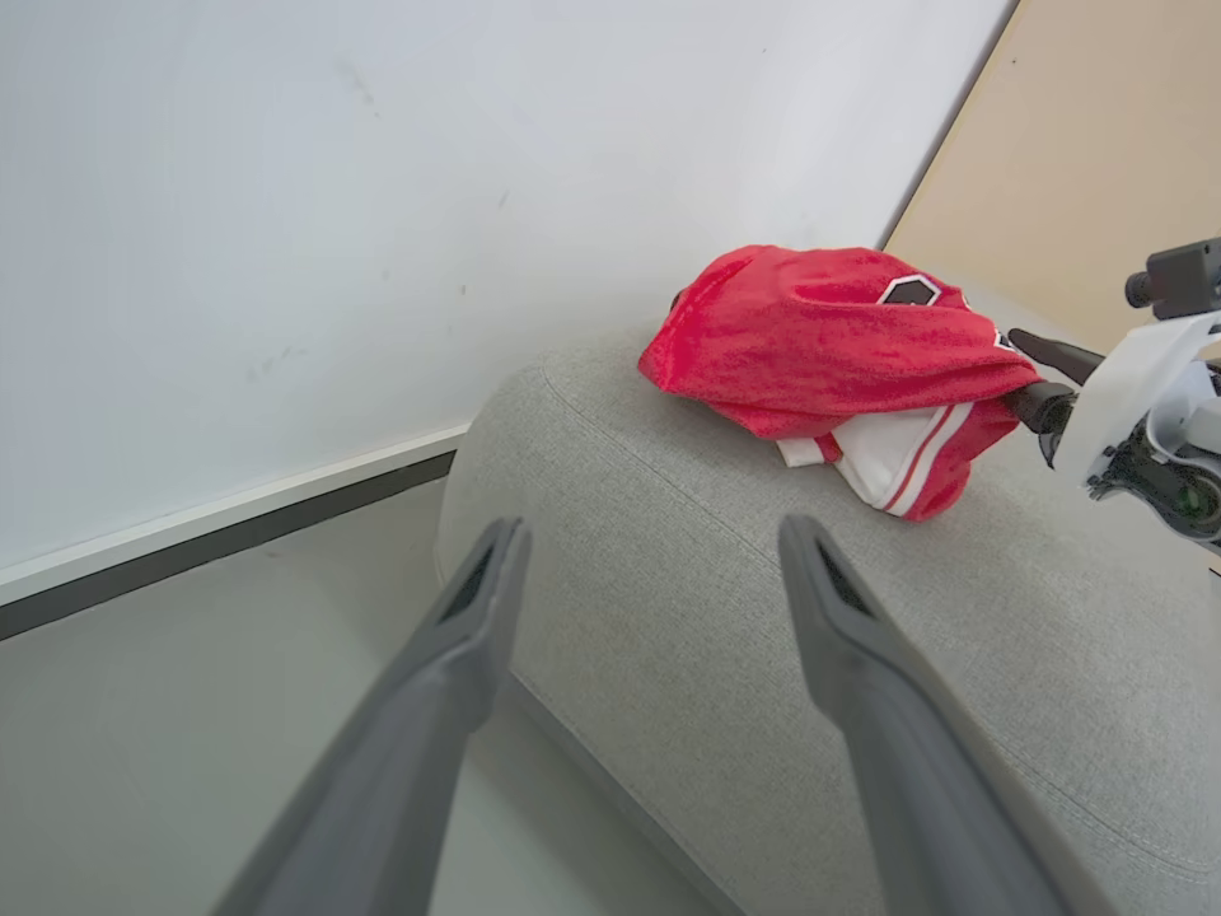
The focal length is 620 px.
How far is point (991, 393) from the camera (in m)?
0.343
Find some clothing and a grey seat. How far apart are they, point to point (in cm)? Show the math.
Clothing: at (827, 345), depth: about 34.6 cm
Grey seat: at (1042, 589), depth: about 37.8 cm
Difference across the image: about 20.3 cm
Depth difference = 37.8 - 34.6 = 3.2 cm
Total distance = sqrt(difference across the image^2 + depth difference^2) = sqrt(20.3^2 + 3.2^2) = 20.6 cm
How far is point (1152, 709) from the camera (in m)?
0.340
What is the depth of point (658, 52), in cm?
65.0
